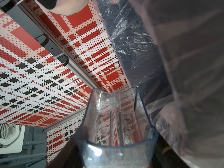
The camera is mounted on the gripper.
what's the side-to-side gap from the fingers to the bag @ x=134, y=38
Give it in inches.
Right: 1.6 inches.

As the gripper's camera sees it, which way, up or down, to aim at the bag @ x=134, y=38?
Up.

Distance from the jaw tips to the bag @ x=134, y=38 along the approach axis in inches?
About 7.2 inches.

